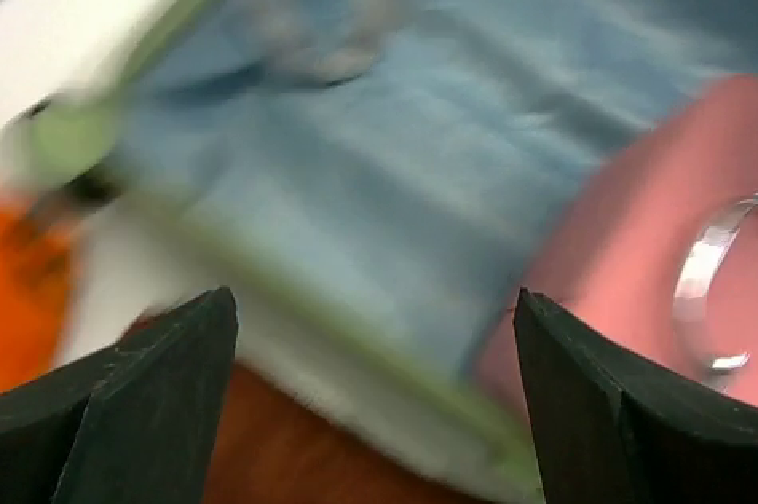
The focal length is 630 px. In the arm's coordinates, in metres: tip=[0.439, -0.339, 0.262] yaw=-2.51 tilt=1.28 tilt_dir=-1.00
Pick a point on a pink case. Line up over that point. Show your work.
Pink case: at (635, 275)
Going straight down, the gripper lands at: (317, 414)
Offset right in the image: about 0.122 m
Offset up in the image: about 0.042 m
Image right, in the arm's axes = (cos(yaw), sin(yaw)) = (cos(-2.51), sin(-2.51)) = (-0.807, -0.590)
Image up, in the arm's axes = (-sin(yaw), cos(yaw)) = (0.590, -0.807)
Move = offset right * image right + offset up * image up = 0.122 * (-0.807, -0.590) + 0.042 * (0.590, -0.807) = (-0.074, -0.106) m
New position = tip + move = (0.439, -0.339) + (-0.074, -0.106) = (0.365, -0.445) m
Length of the move = sqrt((-0.074)^2 + (-0.106)^2) = 0.129 m
Lined up before the move (within 0.02 m)? 0.129 >= 0.02, so no
